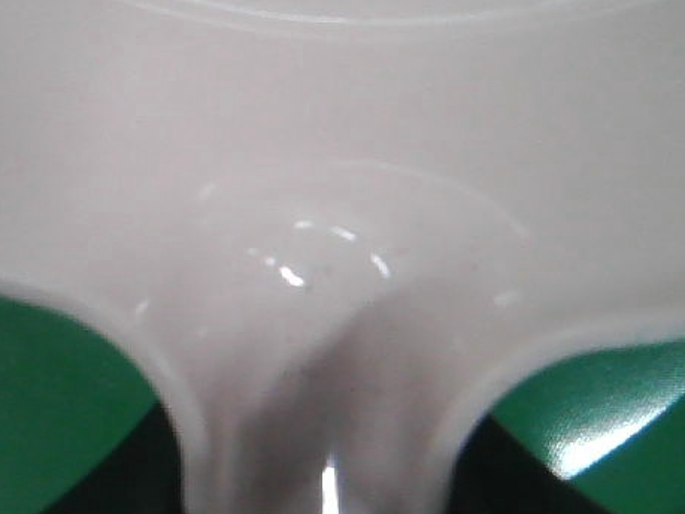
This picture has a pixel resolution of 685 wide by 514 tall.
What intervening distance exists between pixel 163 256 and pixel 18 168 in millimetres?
26

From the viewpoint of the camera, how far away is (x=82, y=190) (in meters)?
0.112

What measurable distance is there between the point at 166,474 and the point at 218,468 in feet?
0.051

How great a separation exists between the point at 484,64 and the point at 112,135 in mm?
61

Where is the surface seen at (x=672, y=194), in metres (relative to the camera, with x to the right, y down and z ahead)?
(0.051, -0.010, 0.116)

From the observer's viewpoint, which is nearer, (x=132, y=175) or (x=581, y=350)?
(x=132, y=175)

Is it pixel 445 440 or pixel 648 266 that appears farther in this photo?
pixel 648 266

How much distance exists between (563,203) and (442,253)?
20 mm

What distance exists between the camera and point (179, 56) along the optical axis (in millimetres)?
117

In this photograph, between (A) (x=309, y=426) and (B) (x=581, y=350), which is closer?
(A) (x=309, y=426)

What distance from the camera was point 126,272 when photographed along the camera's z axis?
0.394 ft

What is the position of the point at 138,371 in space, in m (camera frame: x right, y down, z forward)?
(-0.043, 0.024, 0.156)

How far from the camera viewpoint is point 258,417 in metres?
0.104

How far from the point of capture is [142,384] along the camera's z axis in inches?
6.28

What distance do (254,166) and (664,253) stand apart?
0.215 ft

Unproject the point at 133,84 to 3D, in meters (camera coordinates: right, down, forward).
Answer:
(-0.034, -0.028, 0.116)

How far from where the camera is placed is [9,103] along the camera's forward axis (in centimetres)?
11.0

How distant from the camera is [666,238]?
0.380 feet

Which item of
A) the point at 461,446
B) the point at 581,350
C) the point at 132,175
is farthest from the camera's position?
the point at 581,350

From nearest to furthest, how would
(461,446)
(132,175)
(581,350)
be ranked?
1. (461,446)
2. (132,175)
3. (581,350)

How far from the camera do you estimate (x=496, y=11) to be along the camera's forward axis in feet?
0.384

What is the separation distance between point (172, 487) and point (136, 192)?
0.051 m

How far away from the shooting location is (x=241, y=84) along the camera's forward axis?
0.120 metres
